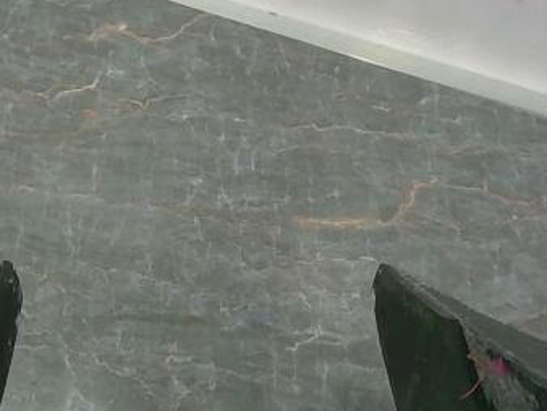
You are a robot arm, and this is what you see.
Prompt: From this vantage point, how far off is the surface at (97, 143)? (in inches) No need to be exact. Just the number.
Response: 19

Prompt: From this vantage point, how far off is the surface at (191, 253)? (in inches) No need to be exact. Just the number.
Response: 18

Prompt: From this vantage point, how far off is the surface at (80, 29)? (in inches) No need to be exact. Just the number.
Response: 21

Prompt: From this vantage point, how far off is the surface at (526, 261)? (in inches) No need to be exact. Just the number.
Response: 20

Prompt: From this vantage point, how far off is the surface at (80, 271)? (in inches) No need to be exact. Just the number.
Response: 18

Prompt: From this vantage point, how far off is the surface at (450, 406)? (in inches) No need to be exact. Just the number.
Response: 4

